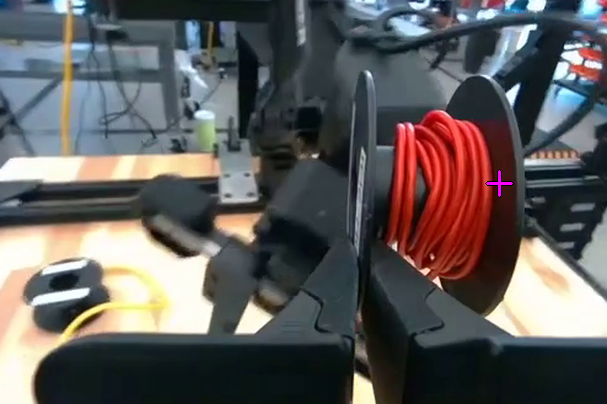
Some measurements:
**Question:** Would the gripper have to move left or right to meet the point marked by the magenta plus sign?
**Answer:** Relative to my fingers, the point marked by the magenta plus sign is on my right.

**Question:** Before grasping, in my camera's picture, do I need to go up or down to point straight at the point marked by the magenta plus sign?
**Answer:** To be aimed dead at the point marked by the magenta plus sign, I should move in my camera view up.

